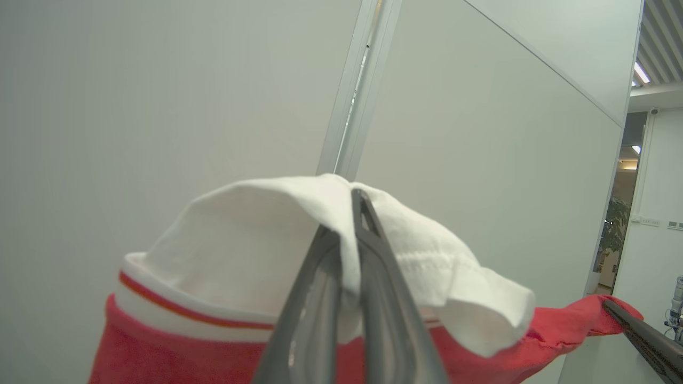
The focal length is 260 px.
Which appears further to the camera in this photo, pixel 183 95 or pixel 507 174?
pixel 507 174

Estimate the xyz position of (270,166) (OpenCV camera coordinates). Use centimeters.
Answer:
(-12.3, -3.0, 45.2)

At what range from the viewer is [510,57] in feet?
2.19

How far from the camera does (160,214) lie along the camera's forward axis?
15.42 inches

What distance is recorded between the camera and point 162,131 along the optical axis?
15.29 inches

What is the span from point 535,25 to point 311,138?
70.9 centimetres

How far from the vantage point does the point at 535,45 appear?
69.1 centimetres

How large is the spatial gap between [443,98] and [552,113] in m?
0.41

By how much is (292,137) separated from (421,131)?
28.4 cm

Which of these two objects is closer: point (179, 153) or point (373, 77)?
point (179, 153)

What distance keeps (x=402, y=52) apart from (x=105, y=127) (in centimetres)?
53.7

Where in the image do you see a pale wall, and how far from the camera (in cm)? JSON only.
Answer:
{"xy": [160, 106], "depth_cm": 38.6}

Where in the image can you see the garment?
(214, 277)

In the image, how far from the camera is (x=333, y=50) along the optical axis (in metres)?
0.48

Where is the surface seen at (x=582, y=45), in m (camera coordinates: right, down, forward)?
(0.735, -0.420, 0.752)

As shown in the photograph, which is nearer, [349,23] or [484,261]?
[349,23]

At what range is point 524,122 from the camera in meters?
0.69

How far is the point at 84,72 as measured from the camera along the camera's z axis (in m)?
0.35

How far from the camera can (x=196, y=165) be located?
408mm
